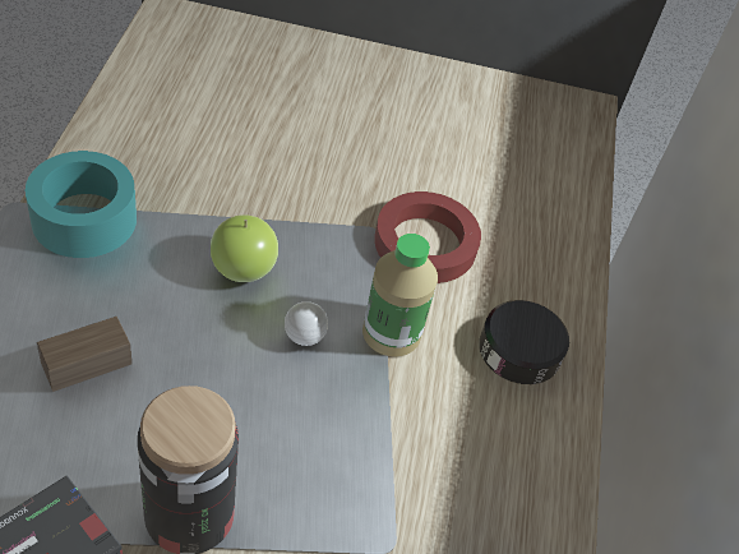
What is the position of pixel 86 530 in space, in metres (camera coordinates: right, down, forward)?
(-0.145, 0.130, 0.498)

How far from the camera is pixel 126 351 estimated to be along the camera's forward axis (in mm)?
908

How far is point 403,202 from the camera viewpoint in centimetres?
108.2

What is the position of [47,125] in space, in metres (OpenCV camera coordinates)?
(-0.726, -0.342, 2.202)

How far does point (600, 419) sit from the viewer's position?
3.158 ft

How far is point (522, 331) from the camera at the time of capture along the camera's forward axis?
0.976 metres

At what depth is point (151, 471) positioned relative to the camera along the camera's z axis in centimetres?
71.8

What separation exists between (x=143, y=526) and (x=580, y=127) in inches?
29.09

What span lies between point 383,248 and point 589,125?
0.370 meters

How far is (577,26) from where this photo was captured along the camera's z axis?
1.234 meters

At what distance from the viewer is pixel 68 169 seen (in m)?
1.026

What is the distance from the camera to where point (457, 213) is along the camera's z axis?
42.58 inches

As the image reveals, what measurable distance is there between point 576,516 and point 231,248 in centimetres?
41.0

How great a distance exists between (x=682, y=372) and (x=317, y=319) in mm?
407

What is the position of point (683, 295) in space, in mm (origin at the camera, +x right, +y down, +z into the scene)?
(354, 21, 1125)

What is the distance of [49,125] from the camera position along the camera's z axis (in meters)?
2.203
